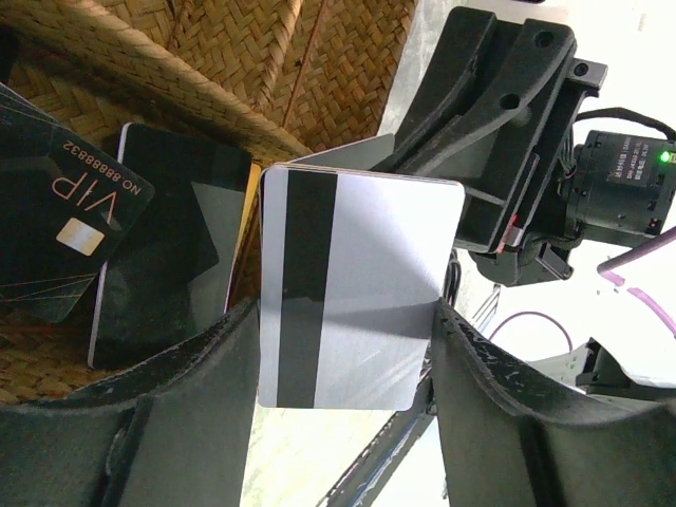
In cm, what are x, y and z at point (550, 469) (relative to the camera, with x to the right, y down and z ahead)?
(2.5, 2.5, 5.2)

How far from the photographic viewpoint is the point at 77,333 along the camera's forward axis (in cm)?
18.3

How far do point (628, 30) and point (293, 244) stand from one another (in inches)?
34.52

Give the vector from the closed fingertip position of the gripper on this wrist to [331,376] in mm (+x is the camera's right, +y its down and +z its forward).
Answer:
(-6, 23, 5)

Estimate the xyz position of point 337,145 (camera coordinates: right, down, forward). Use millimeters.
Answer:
(0, -58, 248)

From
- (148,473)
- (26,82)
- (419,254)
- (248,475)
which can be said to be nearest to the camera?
(148,473)

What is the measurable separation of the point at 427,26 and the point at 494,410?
38.5 centimetres

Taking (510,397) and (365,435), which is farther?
(365,435)

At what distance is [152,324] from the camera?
0.179 metres

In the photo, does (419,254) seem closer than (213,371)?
No

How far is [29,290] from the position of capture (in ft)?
0.480

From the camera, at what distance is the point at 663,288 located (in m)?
0.812

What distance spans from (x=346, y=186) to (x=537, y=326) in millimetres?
974

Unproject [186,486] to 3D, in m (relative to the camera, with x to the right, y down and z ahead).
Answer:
(-0.027, 0.041, 0.081)

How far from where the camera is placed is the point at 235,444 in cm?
11.0

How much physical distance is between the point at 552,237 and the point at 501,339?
81.6 centimetres

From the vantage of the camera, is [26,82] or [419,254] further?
[26,82]

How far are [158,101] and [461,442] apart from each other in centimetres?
15.9

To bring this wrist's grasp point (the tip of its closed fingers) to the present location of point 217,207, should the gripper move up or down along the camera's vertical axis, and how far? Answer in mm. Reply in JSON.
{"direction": "up", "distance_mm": 37}

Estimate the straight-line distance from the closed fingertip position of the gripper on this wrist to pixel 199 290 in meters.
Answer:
0.075

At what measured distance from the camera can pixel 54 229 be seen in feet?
0.479

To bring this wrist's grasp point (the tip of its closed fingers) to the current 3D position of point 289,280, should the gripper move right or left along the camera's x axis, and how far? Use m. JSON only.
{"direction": "left", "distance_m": 0.018}

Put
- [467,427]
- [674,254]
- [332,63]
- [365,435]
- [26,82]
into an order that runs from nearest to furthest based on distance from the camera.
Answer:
[467,427] < [26,82] < [332,63] < [365,435] < [674,254]

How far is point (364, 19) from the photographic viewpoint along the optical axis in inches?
9.86

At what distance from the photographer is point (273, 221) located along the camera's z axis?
12.8 centimetres

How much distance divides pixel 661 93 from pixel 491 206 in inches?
29.86

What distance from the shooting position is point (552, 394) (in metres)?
0.074
